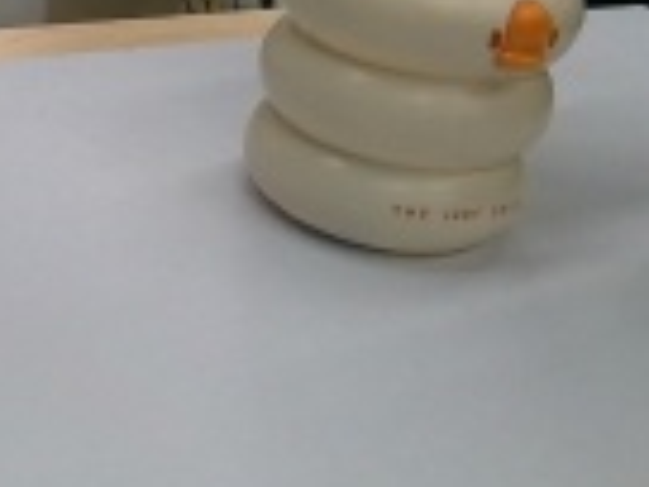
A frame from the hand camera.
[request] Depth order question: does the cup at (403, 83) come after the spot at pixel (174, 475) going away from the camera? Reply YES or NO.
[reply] YES
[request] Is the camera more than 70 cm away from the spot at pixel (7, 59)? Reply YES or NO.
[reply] NO
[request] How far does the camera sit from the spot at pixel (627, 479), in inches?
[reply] 11.7 in, roughly.
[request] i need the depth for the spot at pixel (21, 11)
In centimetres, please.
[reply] 184.6 cm, roughly.
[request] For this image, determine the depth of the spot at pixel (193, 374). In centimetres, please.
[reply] Around 29.2 cm.
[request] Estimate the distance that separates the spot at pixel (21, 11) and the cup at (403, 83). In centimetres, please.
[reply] approx 165.3 cm
